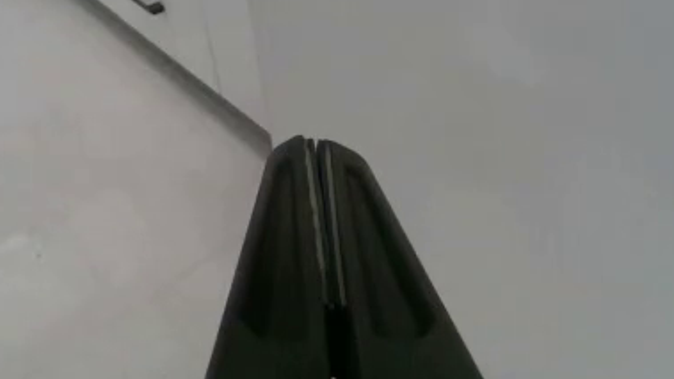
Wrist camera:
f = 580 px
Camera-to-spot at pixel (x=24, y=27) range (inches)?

54.2 inches

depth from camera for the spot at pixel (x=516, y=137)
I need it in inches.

17.5 inches

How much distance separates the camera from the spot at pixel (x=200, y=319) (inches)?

29.8 inches

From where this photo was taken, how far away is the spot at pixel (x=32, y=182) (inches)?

38.2 inches

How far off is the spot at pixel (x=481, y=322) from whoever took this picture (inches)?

23.4 inches

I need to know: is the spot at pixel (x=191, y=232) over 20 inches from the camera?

yes

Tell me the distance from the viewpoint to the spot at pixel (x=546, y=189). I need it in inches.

17.5 inches

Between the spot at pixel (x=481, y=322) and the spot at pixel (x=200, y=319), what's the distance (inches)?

14.3 inches

